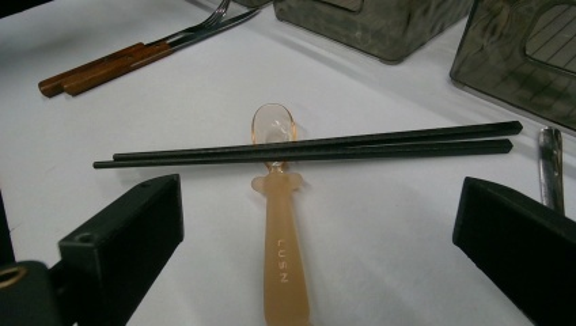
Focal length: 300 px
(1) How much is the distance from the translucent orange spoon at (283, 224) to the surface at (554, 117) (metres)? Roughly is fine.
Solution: My estimate is 0.17 metres.
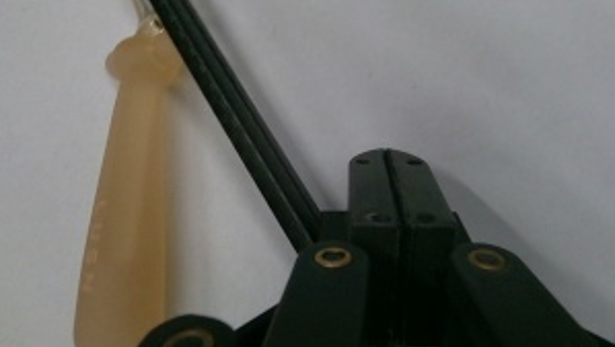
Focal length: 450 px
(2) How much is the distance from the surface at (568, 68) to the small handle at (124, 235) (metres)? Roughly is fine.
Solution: My estimate is 0.12 metres.
